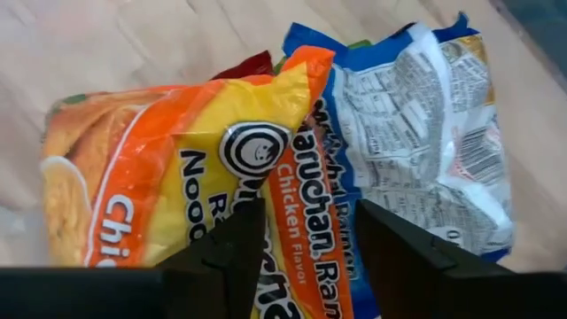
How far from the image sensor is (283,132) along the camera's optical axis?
8.6cm

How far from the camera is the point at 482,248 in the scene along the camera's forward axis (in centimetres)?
12.3

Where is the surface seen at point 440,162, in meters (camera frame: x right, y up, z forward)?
(0.067, -0.001, 0.122)

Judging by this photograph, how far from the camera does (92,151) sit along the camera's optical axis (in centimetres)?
9.1

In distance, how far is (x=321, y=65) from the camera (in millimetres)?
90

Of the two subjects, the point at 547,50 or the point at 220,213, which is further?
the point at 547,50

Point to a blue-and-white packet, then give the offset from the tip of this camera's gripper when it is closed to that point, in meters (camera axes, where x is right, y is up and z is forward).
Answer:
(416, 115), offset (0.046, 0.038, 0.013)

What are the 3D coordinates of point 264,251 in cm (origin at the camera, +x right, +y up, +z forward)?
(-0.7, -2.9, 9.4)

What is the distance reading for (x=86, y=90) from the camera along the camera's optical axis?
211 mm

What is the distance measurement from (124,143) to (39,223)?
0.610ft

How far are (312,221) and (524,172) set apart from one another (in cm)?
21.3

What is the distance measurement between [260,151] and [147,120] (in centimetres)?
3.6

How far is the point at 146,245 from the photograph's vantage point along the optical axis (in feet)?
0.275

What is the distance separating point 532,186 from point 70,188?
0.287 metres

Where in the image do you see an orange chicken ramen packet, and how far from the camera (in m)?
[168, 177], 0.084 m

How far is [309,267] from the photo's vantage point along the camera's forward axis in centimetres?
9.3

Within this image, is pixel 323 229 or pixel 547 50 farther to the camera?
pixel 547 50

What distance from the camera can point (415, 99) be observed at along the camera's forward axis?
0.407 ft
